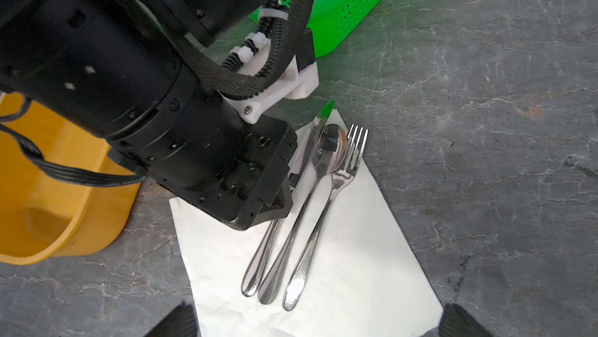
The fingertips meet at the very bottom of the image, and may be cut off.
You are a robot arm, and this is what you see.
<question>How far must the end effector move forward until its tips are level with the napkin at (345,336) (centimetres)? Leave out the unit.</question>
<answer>8.4</answer>
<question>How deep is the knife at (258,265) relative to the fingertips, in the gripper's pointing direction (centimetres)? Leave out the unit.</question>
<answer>13.1</answer>
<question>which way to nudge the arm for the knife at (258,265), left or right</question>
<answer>left</answer>
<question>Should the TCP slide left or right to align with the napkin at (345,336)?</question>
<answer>right</answer>
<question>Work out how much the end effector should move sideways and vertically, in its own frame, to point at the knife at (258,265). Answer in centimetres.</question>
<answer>left 5.0, down 11.3</answer>
